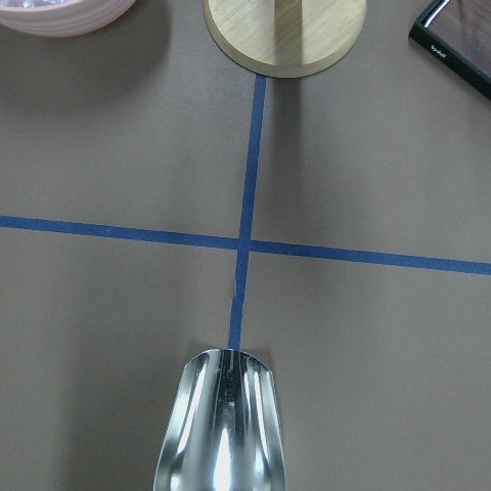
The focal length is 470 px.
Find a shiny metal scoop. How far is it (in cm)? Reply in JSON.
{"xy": [222, 445], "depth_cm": 36.1}
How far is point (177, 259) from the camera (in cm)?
40.9
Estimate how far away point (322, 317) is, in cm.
40.3
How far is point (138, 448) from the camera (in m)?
0.39
